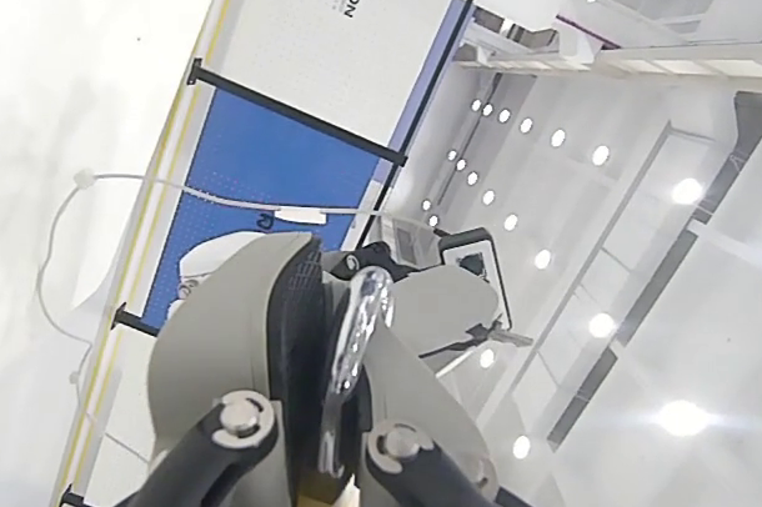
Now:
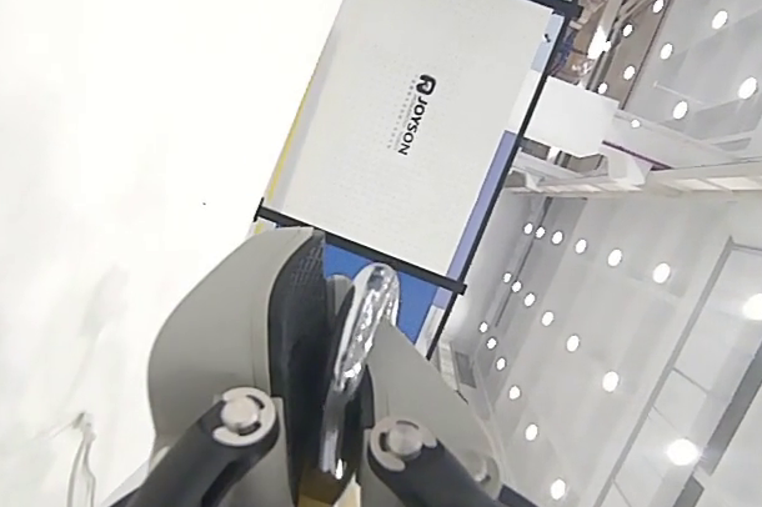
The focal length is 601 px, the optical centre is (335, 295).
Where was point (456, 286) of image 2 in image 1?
[397, 157]
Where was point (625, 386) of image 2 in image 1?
[555, 264]
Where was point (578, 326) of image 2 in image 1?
[517, 205]
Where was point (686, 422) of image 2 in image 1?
[608, 298]
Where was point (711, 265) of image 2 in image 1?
[647, 149]
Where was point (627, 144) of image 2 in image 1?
[580, 19]
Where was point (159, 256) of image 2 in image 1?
[97, 87]
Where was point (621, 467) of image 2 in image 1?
[546, 339]
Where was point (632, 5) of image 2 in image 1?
out of view
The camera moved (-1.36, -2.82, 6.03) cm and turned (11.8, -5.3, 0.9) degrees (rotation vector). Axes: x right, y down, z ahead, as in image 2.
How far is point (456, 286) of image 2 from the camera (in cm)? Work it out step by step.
Same point in image 1: (397, 157)
Lens distortion: small
With the camera's turn undone = (397, 157) rotated by (-11.8, 5.3, -0.9) degrees = (451, 281)
Shift in x = 451 - 456 = -5 px, too small to triangulate
Estimated depth ~ 305.8 cm
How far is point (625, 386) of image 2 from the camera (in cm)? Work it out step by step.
Same point in image 1: (555, 264)
Lens distortion: small
With the camera's turn undone = (555, 264) rotated by (-11.8, 5.3, -0.9) degrees = (624, 386)
Shift in x = 624 - 625 = -1 px, too small to triangulate
Estimated depth ~ 1097.6 cm
